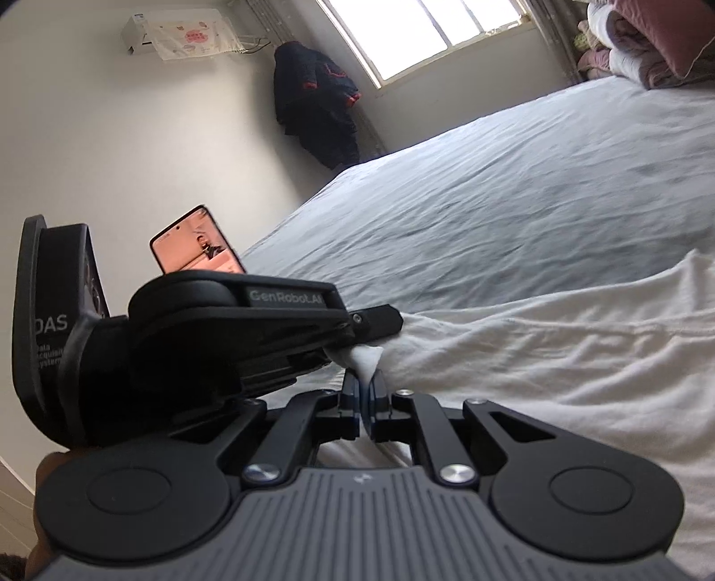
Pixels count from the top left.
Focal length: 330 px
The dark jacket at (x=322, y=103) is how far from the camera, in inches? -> 83
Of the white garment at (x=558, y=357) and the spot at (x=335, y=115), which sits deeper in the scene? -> spot at (x=335, y=115)
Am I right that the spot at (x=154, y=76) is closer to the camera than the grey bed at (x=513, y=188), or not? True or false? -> False.
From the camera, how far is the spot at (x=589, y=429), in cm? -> 11
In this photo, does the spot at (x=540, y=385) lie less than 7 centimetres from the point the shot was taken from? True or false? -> False.
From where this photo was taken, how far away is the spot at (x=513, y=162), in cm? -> 50
